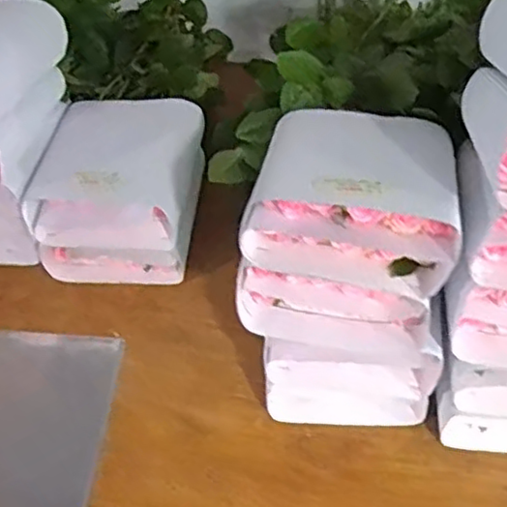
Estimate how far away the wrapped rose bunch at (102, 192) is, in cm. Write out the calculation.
Endpoints: (113, 100), (113, 283)
Real size ≈ 24.5 cm
Apparent size = 283 - 100 = 183 px
Focal length ≈ 670 px
Distance from the camera = focal length * real size / apparent size = 670 * 24.5 / 183 = 89.7 cm
